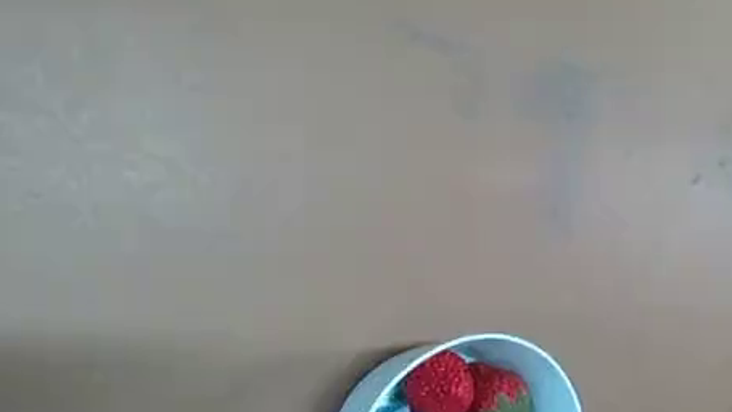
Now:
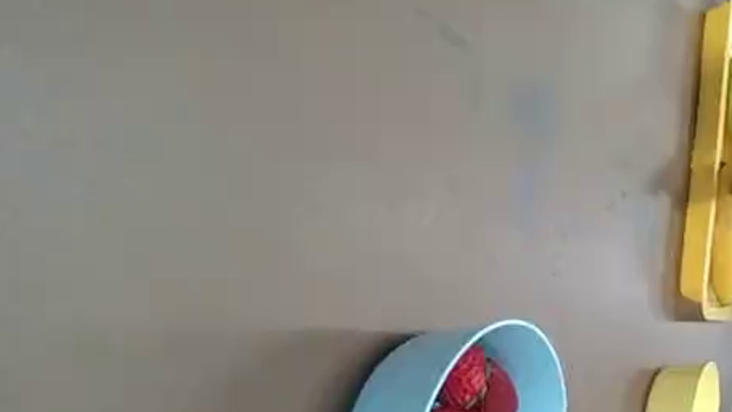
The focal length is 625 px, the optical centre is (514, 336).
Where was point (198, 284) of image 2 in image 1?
[157, 322]
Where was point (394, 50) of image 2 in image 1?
[361, 66]
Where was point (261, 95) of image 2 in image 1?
[204, 142]
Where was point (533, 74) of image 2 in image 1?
[561, 51]
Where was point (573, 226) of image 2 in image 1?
[642, 206]
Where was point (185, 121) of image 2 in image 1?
[124, 181]
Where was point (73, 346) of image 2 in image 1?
[38, 387]
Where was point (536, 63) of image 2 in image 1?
[565, 38]
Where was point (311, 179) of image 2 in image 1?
[271, 210]
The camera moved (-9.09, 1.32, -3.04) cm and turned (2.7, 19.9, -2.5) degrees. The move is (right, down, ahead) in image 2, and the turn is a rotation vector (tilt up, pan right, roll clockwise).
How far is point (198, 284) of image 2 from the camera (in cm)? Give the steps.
Same point in image 1: (157, 322)
Lens distortion: small
Without the rotation = (157, 322) rotated by (-2.7, -19.9, 2.5) degrees = (-220, 325)
Parallax in x = -220 − 198 = -418 px
Pixels from centre = -220 − 514 = -734 px
Depth = (focal length × move right − pixels from centre × move ahead) / parallax = (625 × (-9.09) − (-734) × (-3.04)) / (-418) = (-5681.25 − 2231.36) / (-418) = -7912.61 / (-418) = 18.9 cm
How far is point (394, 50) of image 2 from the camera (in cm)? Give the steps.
Same point in image 1: (361, 66)
Lens distortion: small
Without the rotation = (361, 66) rotated by (-2.7, -19.9, 2.5) degrees = (119, 48)
Parallax in x = 119 − 394 = -275 px
Pixels from centre = 119 − 514 = -395 px
Depth = (focal length × move right − pixels from centre × move ahead) / parallax = (625 × (-9.09) − (-395) × (-3.04)) / (-275) = (-5681.25 − 1200.8) / (-275) = -6882.05 / (-275) = 25.0 cm
